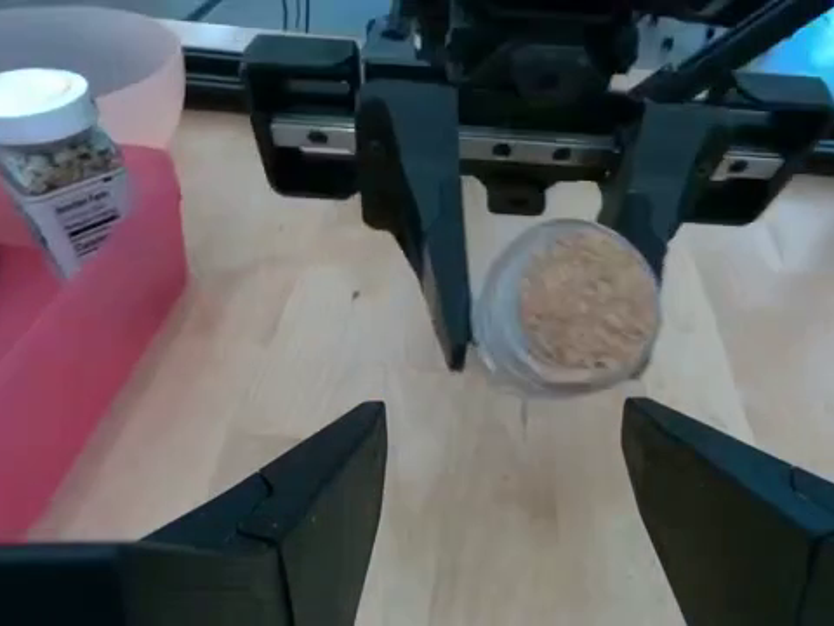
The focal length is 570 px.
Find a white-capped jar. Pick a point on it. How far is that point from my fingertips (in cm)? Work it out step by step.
Where the fingertips would meet: pixel (501, 417), depth ≈ 11.0 cm
White-capped jar: pixel (49, 160), depth ≈ 22.2 cm
Ahead = object depth - fingertip depth = 22.2 - 11.0 = 11.2 cm
Right of the fingertips ≈ -17.0 cm
Down from the fingertips ≈ -8.2 cm
Straight-line distance = sqrt(ahead^2 + right^2 + down^2) = sqrt(11.2^2 + (-17.0)^2 + (-8.2)^2) = 21.9 cm
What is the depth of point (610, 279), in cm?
11.8
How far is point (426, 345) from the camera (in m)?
0.284
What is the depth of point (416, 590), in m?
0.202
